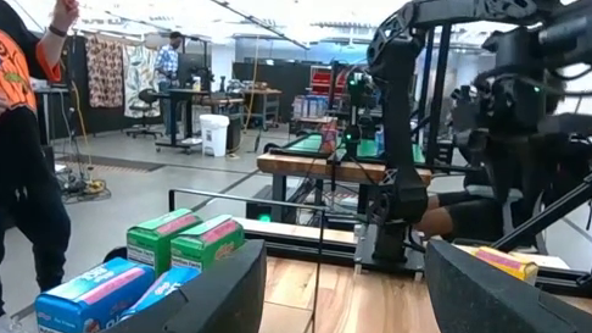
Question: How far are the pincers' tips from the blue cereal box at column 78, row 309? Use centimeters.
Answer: 22.2

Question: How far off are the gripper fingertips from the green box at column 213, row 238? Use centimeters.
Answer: 29.5

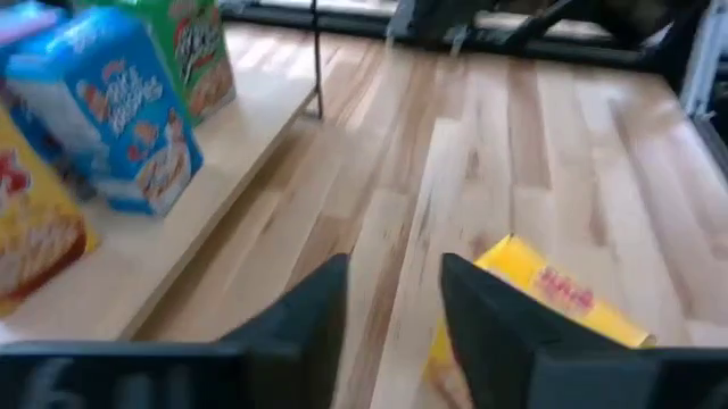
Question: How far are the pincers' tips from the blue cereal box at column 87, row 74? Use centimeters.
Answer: 22.3

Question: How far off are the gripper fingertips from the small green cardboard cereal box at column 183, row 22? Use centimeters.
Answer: 31.8

